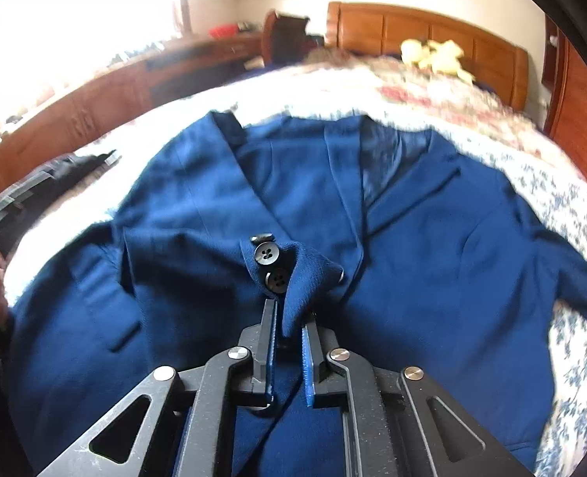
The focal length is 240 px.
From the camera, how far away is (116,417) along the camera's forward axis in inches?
1.48

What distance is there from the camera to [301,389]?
11.9cm

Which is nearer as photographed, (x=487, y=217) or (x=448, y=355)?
(x=448, y=355)

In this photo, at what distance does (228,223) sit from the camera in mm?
209

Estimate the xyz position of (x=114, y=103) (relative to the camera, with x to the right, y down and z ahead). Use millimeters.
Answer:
(-833, -648, 763)

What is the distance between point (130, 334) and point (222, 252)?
88 mm

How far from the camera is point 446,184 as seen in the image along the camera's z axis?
270mm

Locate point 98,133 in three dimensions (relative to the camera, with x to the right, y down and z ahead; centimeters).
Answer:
(-89.3, -49.6, 75.8)

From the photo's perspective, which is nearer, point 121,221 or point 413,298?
point 413,298

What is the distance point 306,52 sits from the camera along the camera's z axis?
1.201 meters

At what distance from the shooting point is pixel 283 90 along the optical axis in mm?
634

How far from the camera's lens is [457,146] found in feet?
1.238

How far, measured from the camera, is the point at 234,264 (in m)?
0.142

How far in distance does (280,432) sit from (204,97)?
0.829m

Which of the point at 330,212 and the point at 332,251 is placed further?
the point at 330,212

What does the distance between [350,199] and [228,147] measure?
16.7cm

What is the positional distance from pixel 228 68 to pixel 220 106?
3.658 ft

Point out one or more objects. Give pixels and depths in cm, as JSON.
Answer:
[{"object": "navy blue blazer", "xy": [429, 235], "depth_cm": 21.0}]
